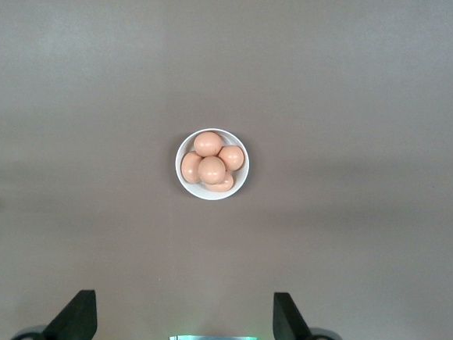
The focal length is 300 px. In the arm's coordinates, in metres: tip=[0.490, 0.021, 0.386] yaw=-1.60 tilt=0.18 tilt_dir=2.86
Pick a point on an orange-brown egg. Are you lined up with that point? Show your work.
Orange-brown egg: at (192, 159)
Going straight down, the gripper lands at: (207, 168)
Gap right in the image ≈ -0.025 m
Gap up in the image ≈ 0.007 m
Image right, in the arm's axes = (cos(yaw), sin(yaw)) = (cos(-1.60), sin(-1.60)) = (-0.029, -1.000)
Image up, in the arm's axes = (-sin(yaw), cos(yaw)) = (1.000, -0.029)
Move = gap right × image right + gap up × image up = -0.025 × (-0.029, -1.000) + 0.007 × (1.000, -0.029) = (0.008, 0.025) m
New position = tip + move = (0.490, 0.021) + (0.008, 0.025) = (0.498, 0.046) m
Length of the move = √(0.008² + 0.025²) = 0.026 m
Lined up (within 0.02 m)? 0.026 ≥ 0.02, so no
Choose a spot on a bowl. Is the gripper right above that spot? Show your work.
Bowl: at (197, 189)
Going straight down, the gripper lands at: (207, 168)
Gap right in the image ≈ -0.018 m
Gap up in the image ≈ -0.045 m
Image right, in the arm's axes = (cos(yaw), sin(yaw)) = (cos(-1.60), sin(-1.60)) = (-0.029, -1.000)
Image up, in the arm's axes = (-sin(yaw), cos(yaw)) = (1.000, -0.029)
Move = gap right × image right + gap up × image up = -0.018 × (-0.029, -1.000) + (-0.045) × (1.000, -0.029) = (-0.044, 0.019) m
New position = tip + move = (0.490, 0.021) + (-0.044, 0.019) = (0.446, 0.040) m
Length of the move = √((-0.044)² + 0.019²) = 0.048 m
Lined up (within 0.02 m)? 0.048 ≥ 0.02, so no
